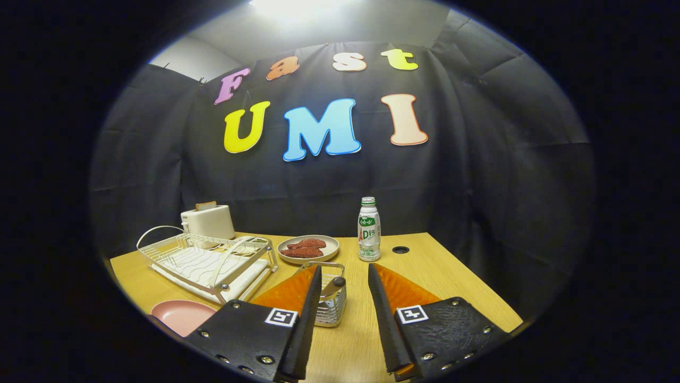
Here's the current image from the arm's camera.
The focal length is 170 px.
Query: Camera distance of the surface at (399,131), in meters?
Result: I'd say 0.616 m.
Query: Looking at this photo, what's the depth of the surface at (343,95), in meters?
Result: About 0.634 m.
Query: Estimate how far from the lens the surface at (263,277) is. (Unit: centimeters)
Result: Looks like 33.1 cm.
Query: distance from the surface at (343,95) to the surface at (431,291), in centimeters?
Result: The distance is about 82.6 cm.
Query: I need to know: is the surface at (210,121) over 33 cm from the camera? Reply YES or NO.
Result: YES
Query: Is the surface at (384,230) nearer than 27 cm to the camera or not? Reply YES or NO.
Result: NO
